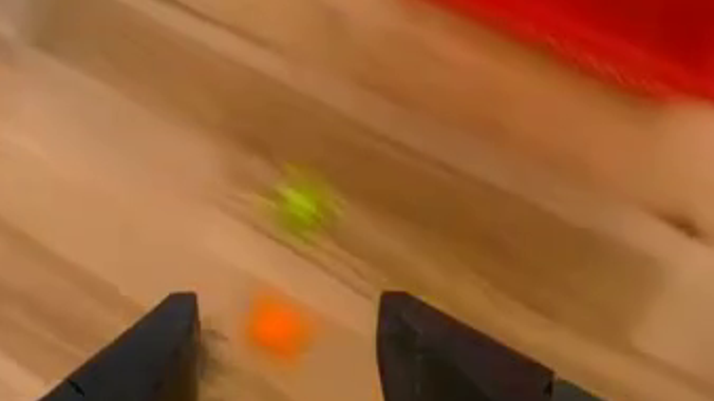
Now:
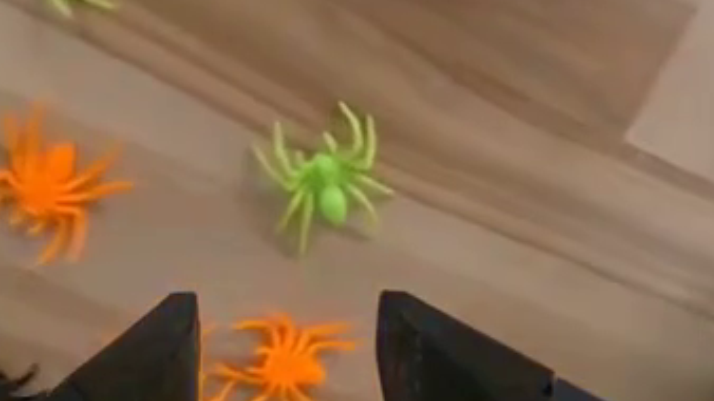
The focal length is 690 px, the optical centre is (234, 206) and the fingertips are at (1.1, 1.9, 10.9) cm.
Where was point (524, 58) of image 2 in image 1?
[555, 287]
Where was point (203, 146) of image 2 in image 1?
[361, 319]
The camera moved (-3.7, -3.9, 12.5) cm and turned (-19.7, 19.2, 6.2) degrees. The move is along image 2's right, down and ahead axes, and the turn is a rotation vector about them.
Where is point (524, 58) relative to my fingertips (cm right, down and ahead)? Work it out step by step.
Same point in image 1: (555, 287)
Lens distortion: small
Corrected for the turn = (555, 287) rotated by (19.7, -19.2, -6.2) degrees = (300, 27)
Shift in x = 300 - 524 = -224 px
Pixels from centre = 300 - 234 = 66 px
Depth = (focal length · move right - pixels from centre · move ahead) / shift = (690 · (-3.7) - 66 · 12.5) / (-224) = (-2553 - 825) / (-224) = -3378 / (-224) = 15.1 cm
Right of the camera = (x - centre x) · depth / focal length = (524 - 234) · 15.1 / 690 = 6.3 cm
Down from the camera = (y - centre y) · depth / focal length = (58 - 206) · 15.1 / 690 = -3.2 cm
From the fingertips = (right, down, depth) - fingertips = (6.3, -3.2, 15.1) - (1.1, 1.9, 10.9) = (5.2, -5.1, 4.2) cm
Would closing now pinch that exact spot? no
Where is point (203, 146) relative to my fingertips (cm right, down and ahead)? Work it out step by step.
Same point in image 1: (361, 319)
Lens distortion: small
Corrected for the turn = (361, 319) rotated by (19.7, -19.2, -6.2) degrees = (124, 76)
Shift in x = 124 - 203 = -79 px
Pixels from centre = 124 - 234 = -110 px
Depth = (focal length · move right - pixels from centre · move ahead) / shift = (690 · (-3.7) - (-110) · 12.5) / (-79) = (-2553 - (-1375)) / (-79) = -1178 / (-79) = 14.9 cm
Right of the camera = (x - centre x) · depth / focal length = (203 - 234) · 14.9 / 690 = -0.7 cm
Down from the camera = (y - centre y) · depth / focal length = (146 - 206) · 14.9 / 690 = -1.3 cm
From the fingertips = (right, down, depth) - fingertips = (-0.7, -1.3, 14.9) - (1.1, 1.9, 10.9) = (-1.8, -3.2, 4.0) cm
Would closing now pinch that exact spot? no
